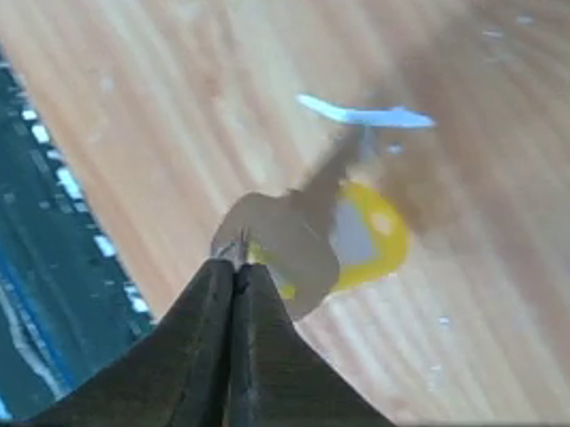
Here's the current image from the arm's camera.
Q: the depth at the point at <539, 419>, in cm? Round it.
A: 19cm
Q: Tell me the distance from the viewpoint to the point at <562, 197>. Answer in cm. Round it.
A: 16cm
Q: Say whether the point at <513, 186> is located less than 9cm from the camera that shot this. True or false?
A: false
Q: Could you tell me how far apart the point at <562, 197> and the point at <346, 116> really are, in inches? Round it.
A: 2in
